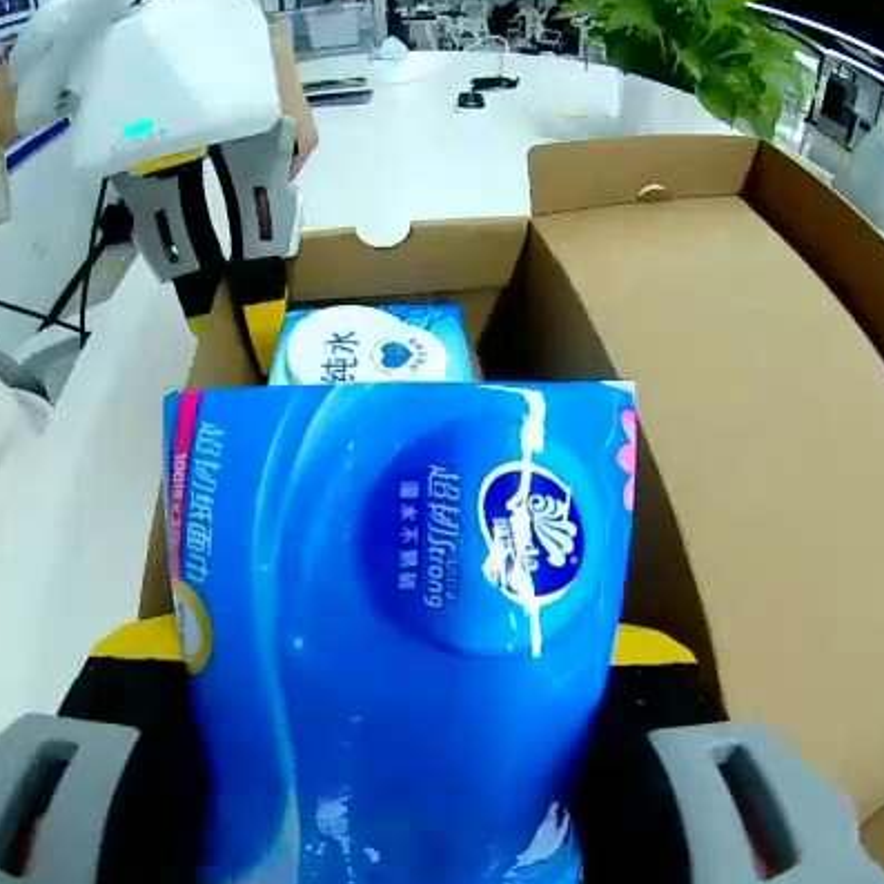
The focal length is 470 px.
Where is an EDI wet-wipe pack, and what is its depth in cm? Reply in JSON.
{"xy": [372, 344], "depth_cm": 21.2}
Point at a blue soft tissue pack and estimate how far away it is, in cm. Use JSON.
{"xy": [395, 626], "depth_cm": 6.7}
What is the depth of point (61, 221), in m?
1.660
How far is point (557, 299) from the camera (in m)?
0.198
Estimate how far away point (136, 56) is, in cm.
9.2
